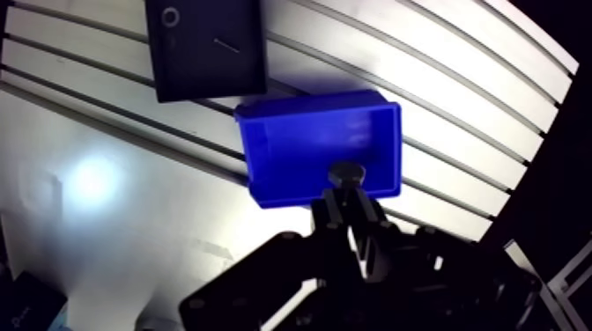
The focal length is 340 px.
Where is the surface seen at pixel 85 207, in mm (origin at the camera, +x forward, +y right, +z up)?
(450, -300, -58)

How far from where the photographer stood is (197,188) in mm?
425

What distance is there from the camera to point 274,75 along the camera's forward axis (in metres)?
0.371

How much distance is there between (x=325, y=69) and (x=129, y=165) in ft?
0.910

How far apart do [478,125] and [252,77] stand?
0.289 m

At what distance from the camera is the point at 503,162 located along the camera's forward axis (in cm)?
39.9

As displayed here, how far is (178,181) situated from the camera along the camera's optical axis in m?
0.422

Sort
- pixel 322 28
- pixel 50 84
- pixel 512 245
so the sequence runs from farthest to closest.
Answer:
1. pixel 512 245
2. pixel 50 84
3. pixel 322 28

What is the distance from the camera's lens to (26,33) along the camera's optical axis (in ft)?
1.138

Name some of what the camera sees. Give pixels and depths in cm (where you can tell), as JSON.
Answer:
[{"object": "dark tray", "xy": [203, 74], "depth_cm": 36.6}, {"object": "small ring", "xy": [171, 17]}, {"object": "dark bolt", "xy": [346, 173], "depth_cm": 16.6}, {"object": "blue bin", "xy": [299, 150], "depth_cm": 40.7}, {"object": "thin pin", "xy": [227, 46], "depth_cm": 34.8}]

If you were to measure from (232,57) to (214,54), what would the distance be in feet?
0.067

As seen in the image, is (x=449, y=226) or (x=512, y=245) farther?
(x=512, y=245)

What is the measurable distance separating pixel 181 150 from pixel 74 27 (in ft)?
0.735

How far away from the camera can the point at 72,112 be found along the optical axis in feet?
1.300

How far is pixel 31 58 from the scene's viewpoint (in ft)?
1.193

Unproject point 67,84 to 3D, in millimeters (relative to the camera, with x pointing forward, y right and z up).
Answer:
(380, -292, 114)

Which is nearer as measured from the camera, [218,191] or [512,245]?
[218,191]

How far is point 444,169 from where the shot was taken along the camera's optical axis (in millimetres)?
410
